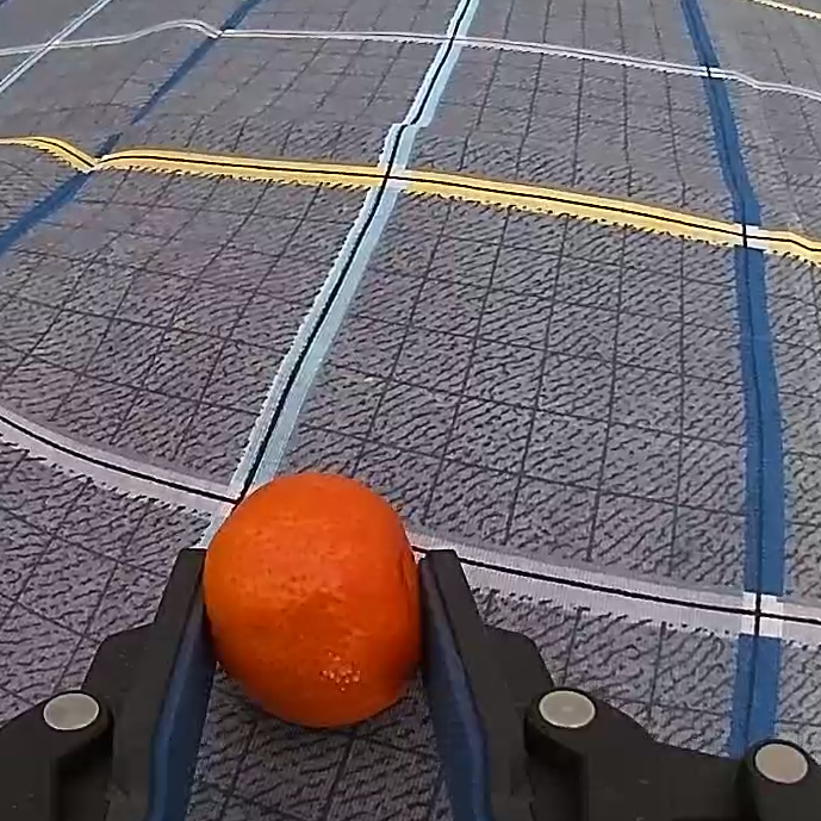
Turning the picture 90 degrees anticlockwise into portrait, which half would hold the checked cloth at (678, 349), the bottom or top?
a. bottom b. top
-> b
If the two vertical halves of the frame changed places, would the part of the checked cloth at (678, 349) be found to the right of the centre line?
a. no b. yes
-> a
